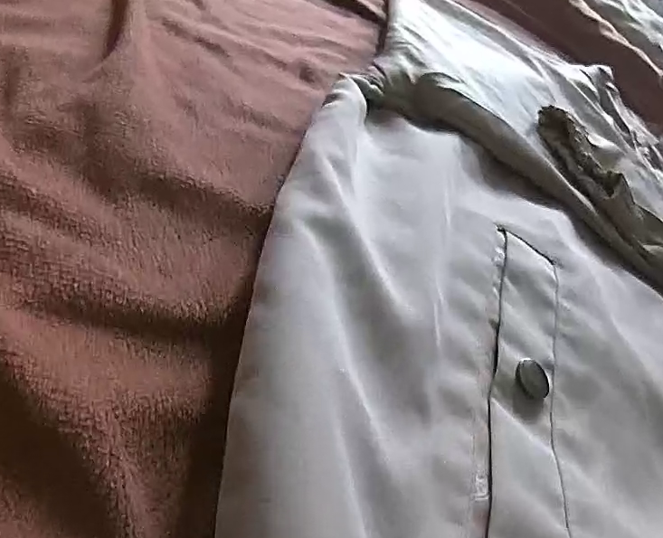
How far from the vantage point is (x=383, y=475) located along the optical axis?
0.12 meters

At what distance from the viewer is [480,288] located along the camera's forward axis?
7.47 inches

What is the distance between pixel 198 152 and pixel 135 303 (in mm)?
69

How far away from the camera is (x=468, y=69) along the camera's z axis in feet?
1.20

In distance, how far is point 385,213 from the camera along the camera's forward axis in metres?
0.19

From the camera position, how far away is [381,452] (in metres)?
0.12

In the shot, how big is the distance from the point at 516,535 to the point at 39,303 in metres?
0.13

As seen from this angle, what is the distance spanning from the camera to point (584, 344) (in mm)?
196

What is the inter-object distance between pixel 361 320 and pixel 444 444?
39mm

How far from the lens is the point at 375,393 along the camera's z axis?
133mm

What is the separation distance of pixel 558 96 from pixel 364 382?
0.41 metres

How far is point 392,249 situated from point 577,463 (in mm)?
88

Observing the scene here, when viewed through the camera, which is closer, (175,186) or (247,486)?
(247,486)

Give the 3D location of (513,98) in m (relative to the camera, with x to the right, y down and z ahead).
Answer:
(0.124, -0.128, 0.372)

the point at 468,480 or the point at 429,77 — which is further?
the point at 429,77

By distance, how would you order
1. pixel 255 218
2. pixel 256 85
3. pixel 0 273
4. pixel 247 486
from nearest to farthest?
1. pixel 247 486
2. pixel 0 273
3. pixel 255 218
4. pixel 256 85

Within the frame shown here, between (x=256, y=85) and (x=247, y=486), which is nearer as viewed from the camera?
(x=247, y=486)

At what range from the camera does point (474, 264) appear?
0.656 feet

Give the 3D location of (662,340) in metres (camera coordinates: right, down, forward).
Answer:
(0.167, 0.027, 0.247)

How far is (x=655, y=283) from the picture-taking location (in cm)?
29.9

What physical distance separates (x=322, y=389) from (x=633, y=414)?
137mm

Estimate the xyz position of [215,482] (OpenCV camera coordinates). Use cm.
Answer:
(-2.5, 4.4, 11.0)

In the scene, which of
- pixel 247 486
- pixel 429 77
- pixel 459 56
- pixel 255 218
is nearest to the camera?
pixel 247 486
